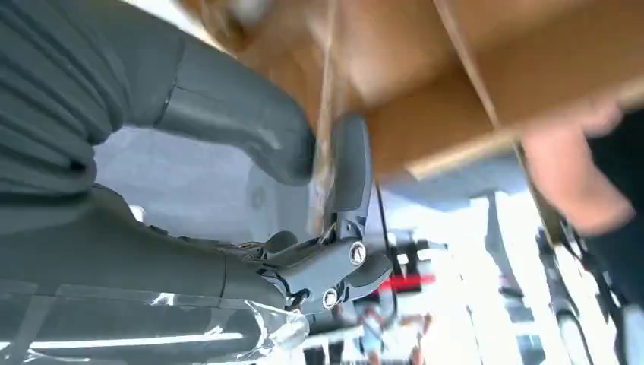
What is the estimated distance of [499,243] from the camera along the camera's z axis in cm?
307.4

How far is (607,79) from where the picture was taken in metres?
0.16

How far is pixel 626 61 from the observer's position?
158 mm

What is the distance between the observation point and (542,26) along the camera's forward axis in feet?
0.61

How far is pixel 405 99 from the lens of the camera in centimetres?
23.0

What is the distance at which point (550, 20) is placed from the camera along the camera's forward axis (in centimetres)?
18.3

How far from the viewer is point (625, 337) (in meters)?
1.29

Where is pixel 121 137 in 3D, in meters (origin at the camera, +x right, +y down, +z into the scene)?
(-1.049, -0.245, 1.693)

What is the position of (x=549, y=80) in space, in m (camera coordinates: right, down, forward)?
(0.123, -0.057, 0.176)

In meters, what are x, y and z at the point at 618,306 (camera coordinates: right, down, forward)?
(1.219, 0.504, 1.342)

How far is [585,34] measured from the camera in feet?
0.56

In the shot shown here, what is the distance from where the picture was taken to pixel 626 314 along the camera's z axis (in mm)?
1297
